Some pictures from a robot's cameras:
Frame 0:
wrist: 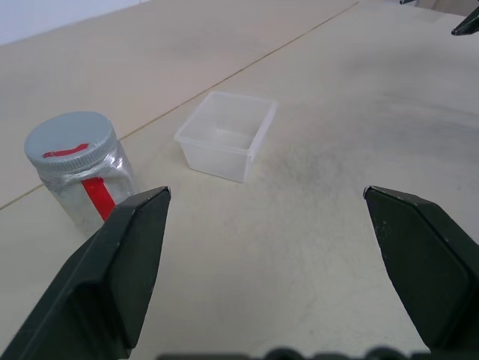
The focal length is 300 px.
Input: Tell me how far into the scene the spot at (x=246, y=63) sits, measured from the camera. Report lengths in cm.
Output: 44.9 centimetres
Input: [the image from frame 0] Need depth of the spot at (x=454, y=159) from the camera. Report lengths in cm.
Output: 29.9 centimetres
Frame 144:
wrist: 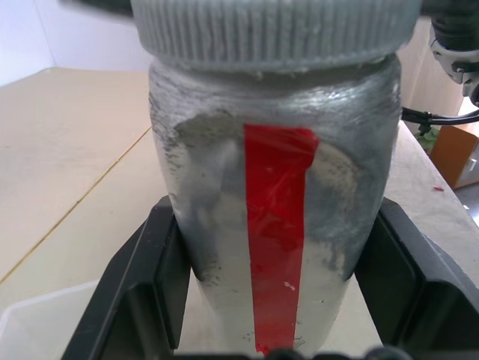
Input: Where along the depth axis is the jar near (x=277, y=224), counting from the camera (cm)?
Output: 6.0 centimetres
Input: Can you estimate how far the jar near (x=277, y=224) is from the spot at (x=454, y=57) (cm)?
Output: 27.8 centimetres
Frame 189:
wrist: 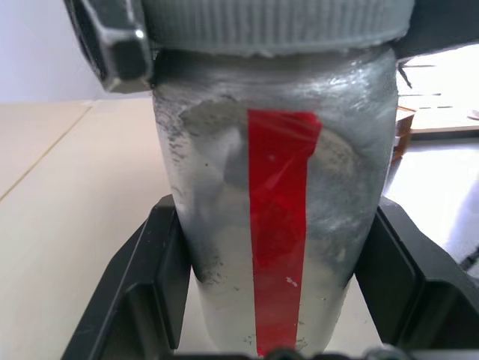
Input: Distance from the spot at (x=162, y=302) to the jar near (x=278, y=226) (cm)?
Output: 2.8 centimetres
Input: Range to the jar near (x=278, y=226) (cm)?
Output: 5.9 centimetres
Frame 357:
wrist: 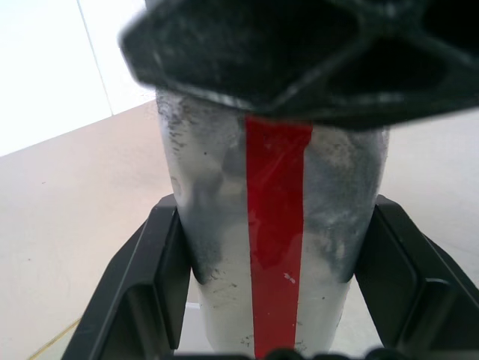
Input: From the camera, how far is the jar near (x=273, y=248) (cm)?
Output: 6.7 centimetres
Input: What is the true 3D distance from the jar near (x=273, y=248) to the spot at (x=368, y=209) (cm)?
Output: 2.4 centimetres
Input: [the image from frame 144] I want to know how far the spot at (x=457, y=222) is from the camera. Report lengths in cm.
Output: 25.6 centimetres
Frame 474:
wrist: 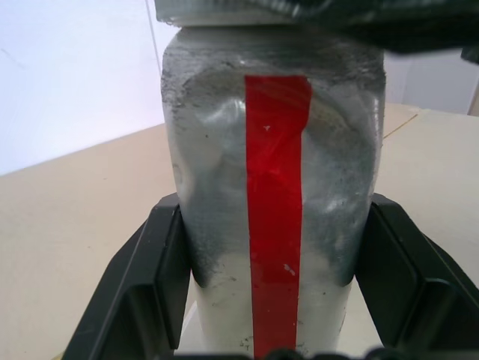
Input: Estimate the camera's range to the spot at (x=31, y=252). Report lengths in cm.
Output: 30.7 centimetres
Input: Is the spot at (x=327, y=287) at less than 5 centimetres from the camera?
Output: No
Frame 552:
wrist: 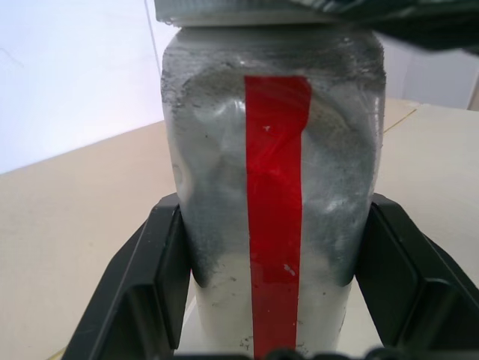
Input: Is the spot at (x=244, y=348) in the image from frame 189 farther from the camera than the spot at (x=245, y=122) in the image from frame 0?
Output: No
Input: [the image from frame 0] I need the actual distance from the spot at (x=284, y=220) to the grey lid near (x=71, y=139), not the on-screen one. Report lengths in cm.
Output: 17.0 centimetres
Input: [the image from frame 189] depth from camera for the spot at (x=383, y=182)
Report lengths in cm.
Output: 6.2 centimetres
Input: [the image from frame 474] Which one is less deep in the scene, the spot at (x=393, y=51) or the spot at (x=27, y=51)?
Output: The spot at (x=393, y=51)
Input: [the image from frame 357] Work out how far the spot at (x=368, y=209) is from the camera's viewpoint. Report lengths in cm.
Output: 6.7 centimetres
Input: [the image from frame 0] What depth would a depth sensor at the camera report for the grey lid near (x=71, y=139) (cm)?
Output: 17.2 centimetres
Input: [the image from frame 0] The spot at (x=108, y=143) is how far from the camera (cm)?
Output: 17.5 centimetres
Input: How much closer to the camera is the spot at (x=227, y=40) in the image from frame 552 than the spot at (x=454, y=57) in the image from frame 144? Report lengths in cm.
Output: 18.8 centimetres
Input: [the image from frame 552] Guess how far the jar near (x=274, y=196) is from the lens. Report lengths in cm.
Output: 6.2 centimetres
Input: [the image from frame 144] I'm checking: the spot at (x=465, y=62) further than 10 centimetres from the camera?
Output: Yes
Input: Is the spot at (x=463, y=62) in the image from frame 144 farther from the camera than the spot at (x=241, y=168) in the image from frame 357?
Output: Yes
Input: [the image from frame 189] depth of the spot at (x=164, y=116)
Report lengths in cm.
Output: 5.7 centimetres
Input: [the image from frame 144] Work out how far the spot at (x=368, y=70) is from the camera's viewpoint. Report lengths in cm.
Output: 5.6 centimetres
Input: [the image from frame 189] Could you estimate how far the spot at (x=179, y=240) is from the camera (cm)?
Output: 7.3 centimetres
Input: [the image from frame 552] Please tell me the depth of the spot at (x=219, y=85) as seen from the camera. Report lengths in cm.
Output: 5.8 centimetres
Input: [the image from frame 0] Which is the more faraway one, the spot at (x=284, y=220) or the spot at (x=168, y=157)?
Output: The spot at (x=168, y=157)
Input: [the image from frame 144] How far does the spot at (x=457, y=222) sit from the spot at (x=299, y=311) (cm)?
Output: 24.9 centimetres
